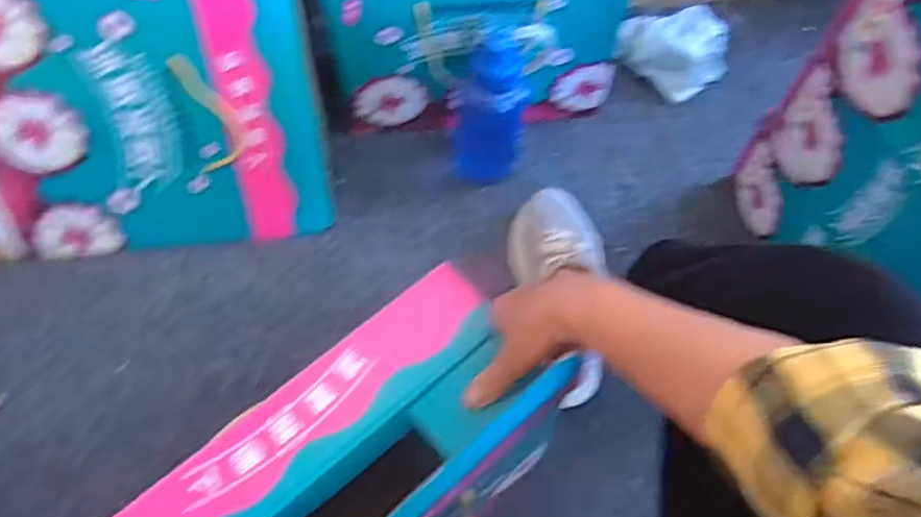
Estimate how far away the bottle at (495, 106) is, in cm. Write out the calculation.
Edges: (502, 28), (480, 185)
True span ≈ 19.2 cm
Span in the image = √((502 - 480)² + (185 - 28)²) = 159 px
Focal length ≈ 690 px
Depth = focal length · true span / span in the image = 690 · 19.2 / 159 = 83.3 cm
